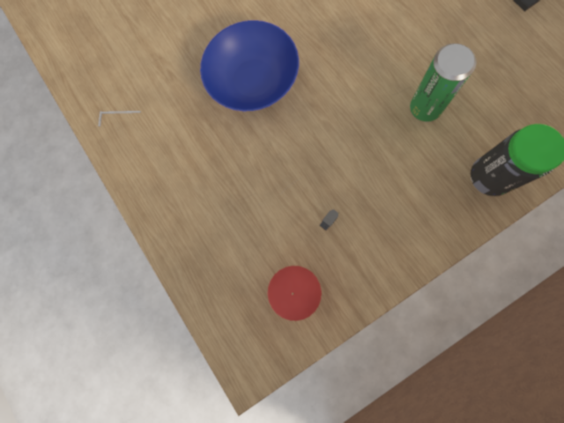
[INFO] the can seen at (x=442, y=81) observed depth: 47.7 cm
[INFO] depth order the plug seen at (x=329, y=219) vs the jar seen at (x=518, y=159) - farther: the plug
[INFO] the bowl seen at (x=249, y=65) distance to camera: 64.0 cm
